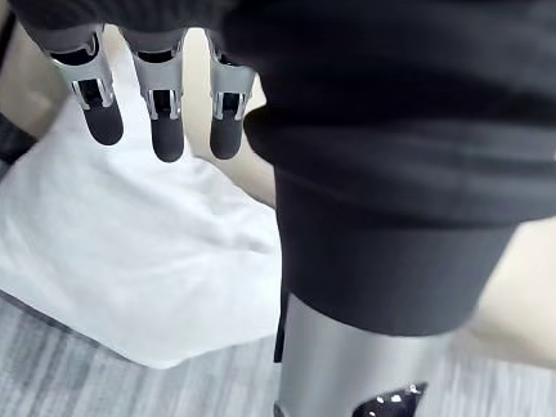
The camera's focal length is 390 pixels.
Estimate how far from the lens point [509, 193] is. (Unit: centimeters) Leave out the unit.
6.5
How far does the camera sit from point [142, 278]? (Unit: centimeters) Leave out the unit.
43.9
Please tell me the depth of point [113, 131] as seen from the camera. (Unit: centimeters) Leave out the unit.
16.8
Estimate the true distance between point [336, 148] and point [142, 278]. (Unit: centimeters) Leave out the unit.
41.8
Is point [50, 214] nearer to the camera than point [21, 357], or the other way round?
point [50, 214]
Say the depth of point [336, 148]. (Unit: centimeters) Leave out the unit.
6.7
Let me know the depth of point [299, 135]. (Unit: centimeters) Leave out the unit.
6.9
